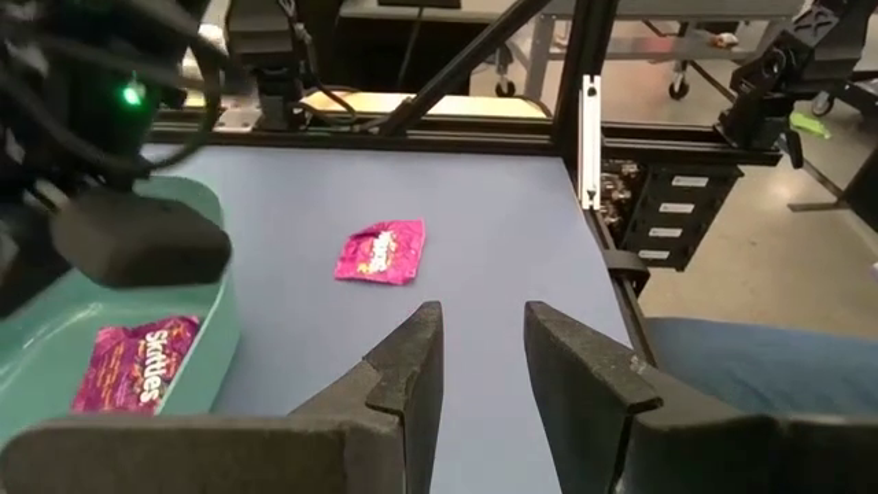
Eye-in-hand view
[request] In a NumPy image array indexed as img[row, col] with row 0 at the top, is the row index of the magenta packet located at x=139, y=354 smaller than that of the magenta-pink candy packet located at x=382, y=249?
[reply] no
[request] Suppose the picture is mirrored left-to-right. Is the magenta-pink candy packet located at x=382, y=249 then to the left or right of the magenta packet located at x=139, y=354?
[reply] left
[request] If you scanned the image starting at its left edge, which would you reach last, the magenta-pink candy packet located at x=382, y=249 or the magenta packet located at x=139, y=354?
[reply] the magenta-pink candy packet
